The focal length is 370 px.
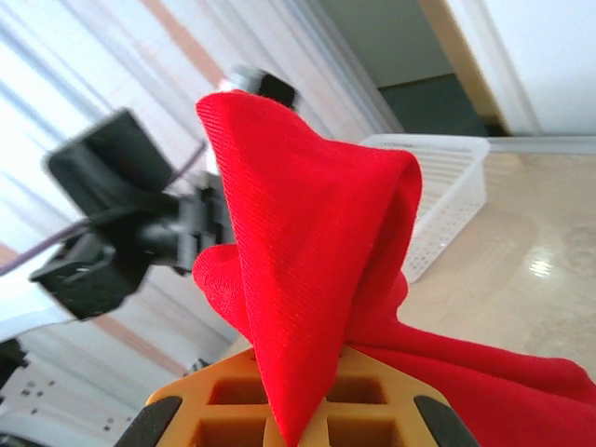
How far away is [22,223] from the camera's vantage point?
67.3 centimetres

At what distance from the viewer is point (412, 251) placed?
53.6cm

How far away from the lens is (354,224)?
0.210 ft

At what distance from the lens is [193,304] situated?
2.711ft

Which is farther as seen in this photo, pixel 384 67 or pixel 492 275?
pixel 384 67

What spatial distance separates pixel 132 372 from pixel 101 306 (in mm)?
612

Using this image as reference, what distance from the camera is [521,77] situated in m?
0.646

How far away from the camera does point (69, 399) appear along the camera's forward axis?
1.459 ft

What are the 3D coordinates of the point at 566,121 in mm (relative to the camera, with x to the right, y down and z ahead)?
(481, -177, 645)

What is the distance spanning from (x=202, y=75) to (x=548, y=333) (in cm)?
71.3

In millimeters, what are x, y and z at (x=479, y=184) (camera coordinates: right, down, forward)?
(281, -56, 559)

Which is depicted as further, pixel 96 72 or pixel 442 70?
pixel 442 70

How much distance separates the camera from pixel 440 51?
2668mm

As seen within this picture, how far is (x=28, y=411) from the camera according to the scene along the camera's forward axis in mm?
405

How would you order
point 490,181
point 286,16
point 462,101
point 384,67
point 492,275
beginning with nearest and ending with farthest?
point 492,275 → point 490,181 → point 286,16 → point 462,101 → point 384,67

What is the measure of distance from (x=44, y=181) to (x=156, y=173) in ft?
1.821

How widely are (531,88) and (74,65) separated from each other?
818 millimetres

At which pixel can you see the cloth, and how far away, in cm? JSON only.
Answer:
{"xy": [307, 234], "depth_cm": 6.0}
